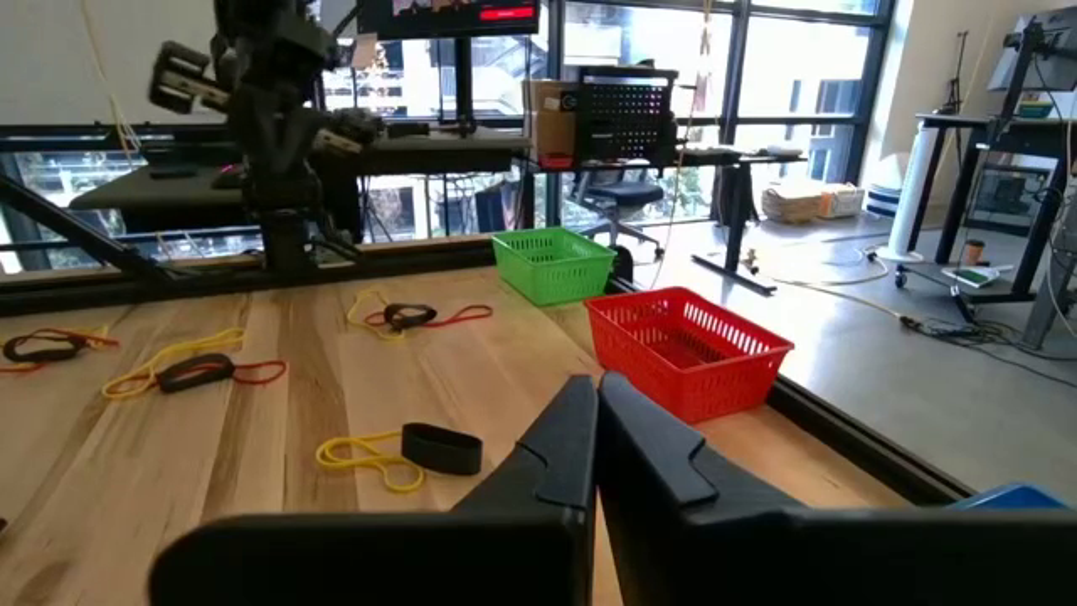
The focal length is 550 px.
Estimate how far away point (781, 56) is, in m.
4.461
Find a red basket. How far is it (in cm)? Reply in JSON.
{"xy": [670, 325], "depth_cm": 53.3}
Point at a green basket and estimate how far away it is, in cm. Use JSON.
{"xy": [556, 266], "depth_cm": 61.8}
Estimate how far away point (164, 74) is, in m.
0.442
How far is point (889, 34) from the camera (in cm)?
469.4
